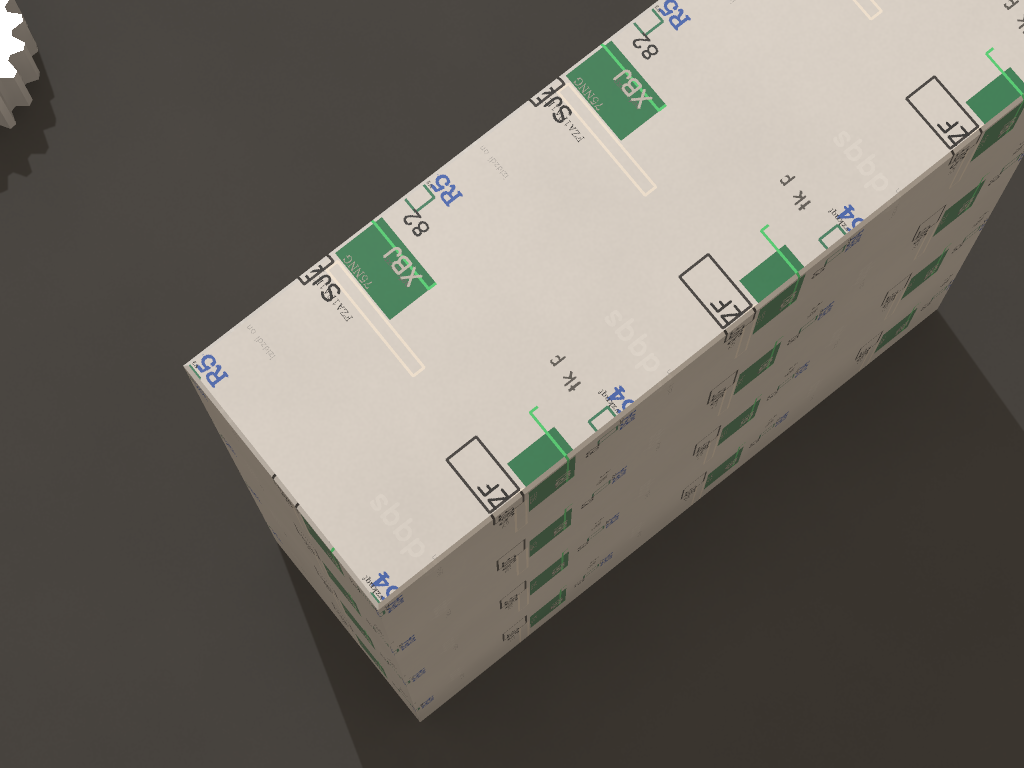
depth from camera for the spot at pixel <361, 342>
Use m. Answer: 0.534 m
how far away is the box at <611, 308> from the camera in this shot
Use m. Answer: 0.535 m
how far away is the spot at pixel <473, 633> from the camera in this shot
Use m. Answer: 0.643 m
Compare the spot at pixel <714, 478> with the spot at pixel <854, 298>: which one is closer to the camera? Answer: The spot at pixel <854, 298>
how far apart the box at <611, 308> and the spot at pixel <666, 461>
Use m. Answer: 0.096 m
I'd like the distance from the camera to the spot at pixel <666, 461>. Use m. Answer: 0.625 m
Find the distance between the spot at pixel <106, 8> and the camera. Use m. Answer: 0.757 m
Find the distance between the spot at pixel <106, 8> and the spot at pixel <714, 478>. Use m. Answer: 0.201 m
